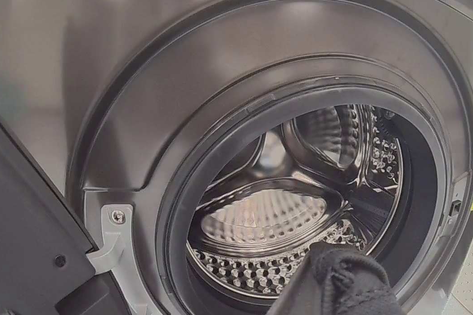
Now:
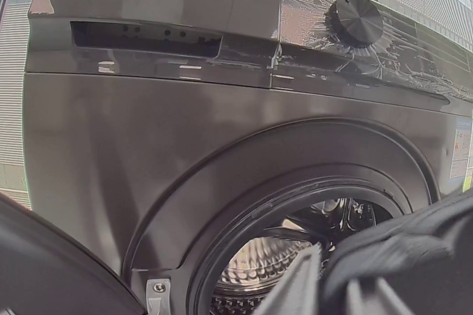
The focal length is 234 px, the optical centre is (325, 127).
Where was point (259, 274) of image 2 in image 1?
[266, 235]
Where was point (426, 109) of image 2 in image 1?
[466, 15]
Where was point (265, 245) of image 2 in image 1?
[274, 202]
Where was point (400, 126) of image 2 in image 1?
[439, 26]
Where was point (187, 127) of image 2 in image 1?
out of view
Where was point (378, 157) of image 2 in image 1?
[414, 61]
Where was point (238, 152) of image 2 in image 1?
[230, 16]
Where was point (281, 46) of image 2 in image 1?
out of view
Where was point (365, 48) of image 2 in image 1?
out of view
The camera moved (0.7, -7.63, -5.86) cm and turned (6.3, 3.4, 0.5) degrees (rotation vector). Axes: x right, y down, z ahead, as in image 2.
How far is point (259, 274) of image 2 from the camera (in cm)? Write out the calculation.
Same point in image 1: (266, 235)
Lens distortion: too large to triangulate
Depth by eye ≈ 51.3 cm
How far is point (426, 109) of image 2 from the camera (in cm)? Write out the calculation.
Same point in image 1: (466, 15)
Lens distortion: too large to triangulate
Depth by eye ≈ 30.5 cm
